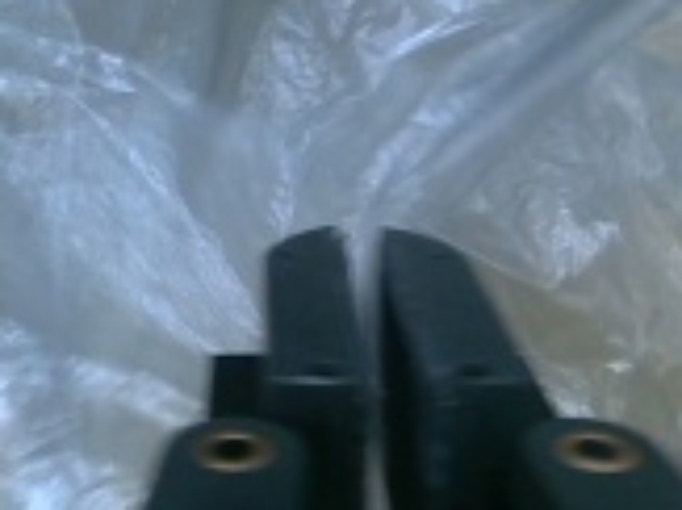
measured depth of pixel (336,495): 3.0 inches
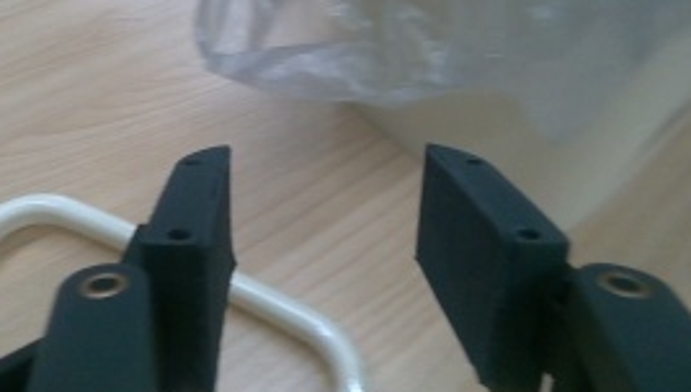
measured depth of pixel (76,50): 11.1 inches
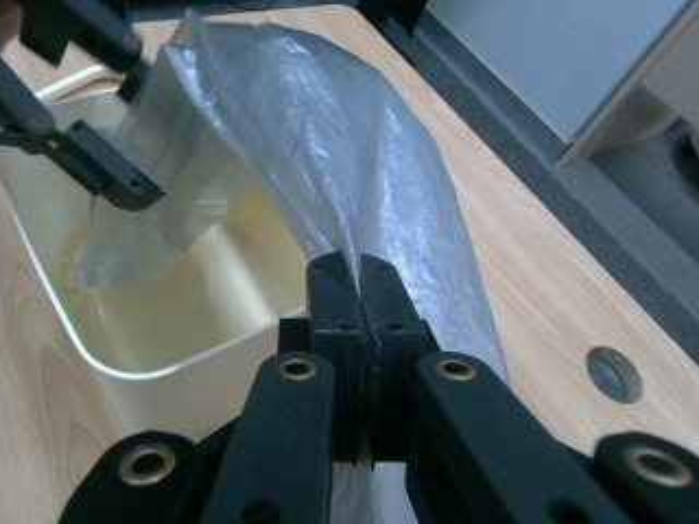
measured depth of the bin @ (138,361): 12.0 inches
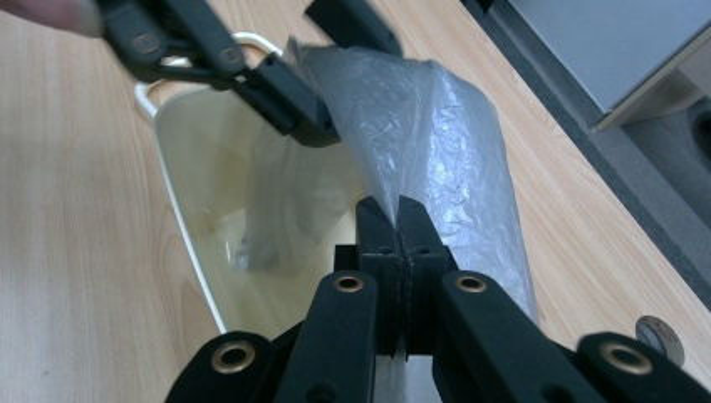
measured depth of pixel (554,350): 2.1 inches
